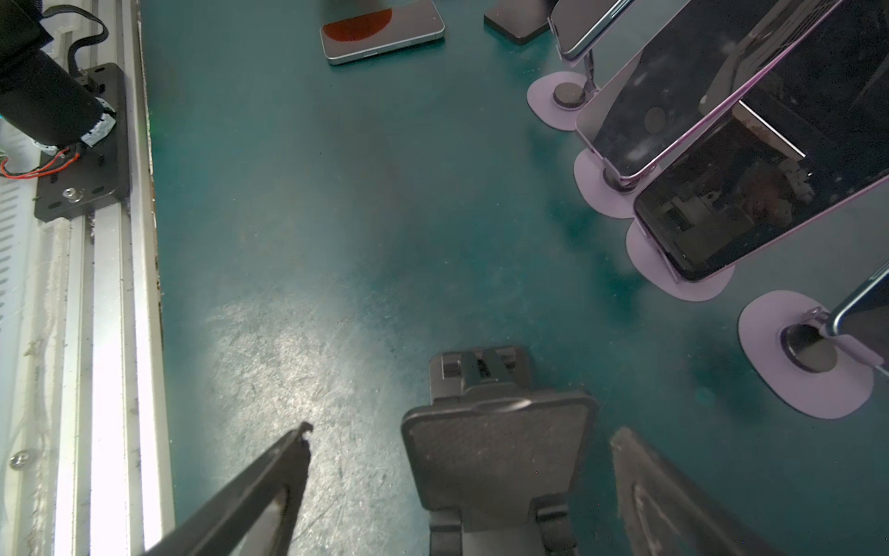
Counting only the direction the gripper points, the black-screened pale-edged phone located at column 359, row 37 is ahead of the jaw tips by 39.8 cm.
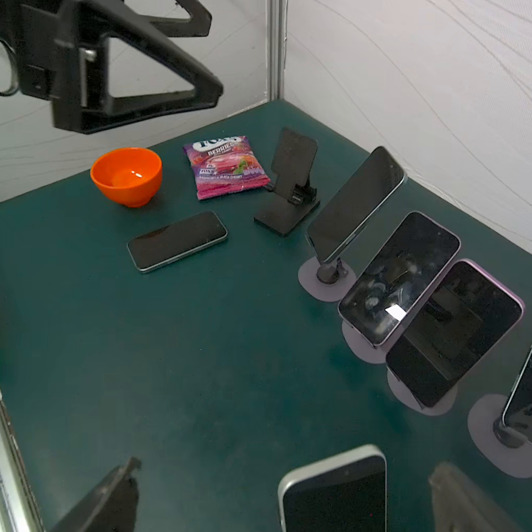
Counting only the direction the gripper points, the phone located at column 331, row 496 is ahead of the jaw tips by 7.9 cm.
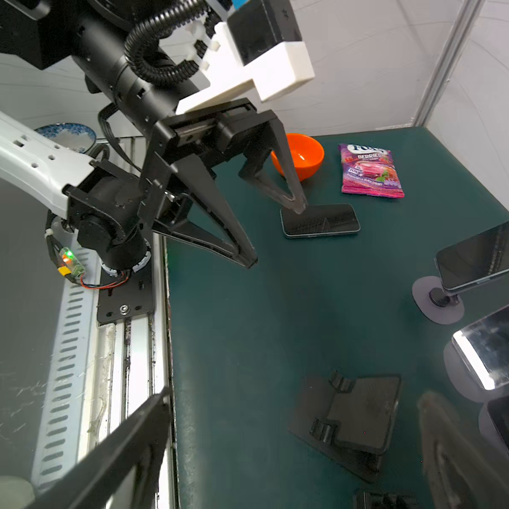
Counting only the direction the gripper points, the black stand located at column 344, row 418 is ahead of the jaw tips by 12.6 cm.
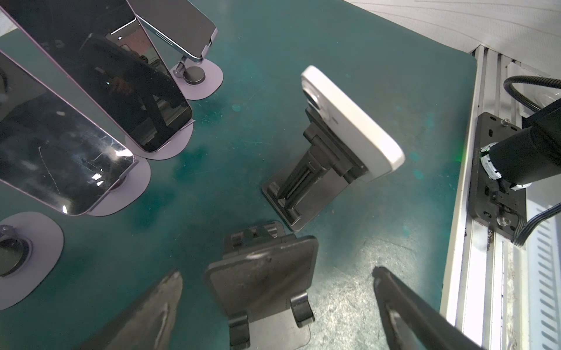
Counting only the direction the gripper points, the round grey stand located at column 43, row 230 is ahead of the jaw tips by 10.2 cm.
